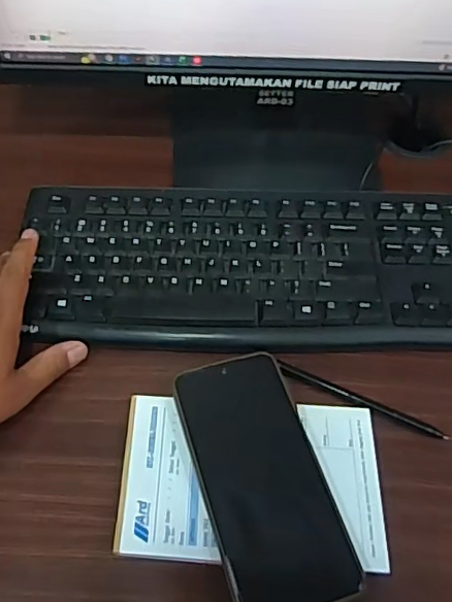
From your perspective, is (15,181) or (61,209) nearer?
(61,209)

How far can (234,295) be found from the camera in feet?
1.48

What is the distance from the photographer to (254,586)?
344 mm

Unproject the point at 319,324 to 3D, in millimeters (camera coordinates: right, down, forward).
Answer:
(69, 18, 444)

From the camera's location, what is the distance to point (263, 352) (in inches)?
16.70

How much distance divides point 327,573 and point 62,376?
8.70 inches

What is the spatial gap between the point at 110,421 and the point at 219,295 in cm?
12.5

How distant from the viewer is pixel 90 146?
23.77 inches

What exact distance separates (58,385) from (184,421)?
9.8cm

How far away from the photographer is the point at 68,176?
0.59 metres

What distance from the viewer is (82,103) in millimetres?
590

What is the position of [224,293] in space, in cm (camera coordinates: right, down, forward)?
(-0.2, -0.6, 45.2)

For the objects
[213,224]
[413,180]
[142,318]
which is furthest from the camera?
[413,180]

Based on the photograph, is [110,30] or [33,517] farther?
[110,30]

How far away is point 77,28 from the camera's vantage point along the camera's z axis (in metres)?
0.49

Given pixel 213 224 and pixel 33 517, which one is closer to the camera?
pixel 33 517

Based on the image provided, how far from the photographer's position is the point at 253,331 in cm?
44.1

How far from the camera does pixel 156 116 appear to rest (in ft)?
2.01

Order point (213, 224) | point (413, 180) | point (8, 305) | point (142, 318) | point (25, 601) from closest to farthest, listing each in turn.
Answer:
point (25, 601)
point (8, 305)
point (142, 318)
point (213, 224)
point (413, 180)

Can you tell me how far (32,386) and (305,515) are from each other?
0.658ft

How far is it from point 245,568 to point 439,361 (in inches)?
8.25

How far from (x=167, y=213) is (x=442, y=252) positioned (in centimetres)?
22.6

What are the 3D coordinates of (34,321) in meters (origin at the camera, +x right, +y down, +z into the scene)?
(-0.146, 0.015, 0.434)
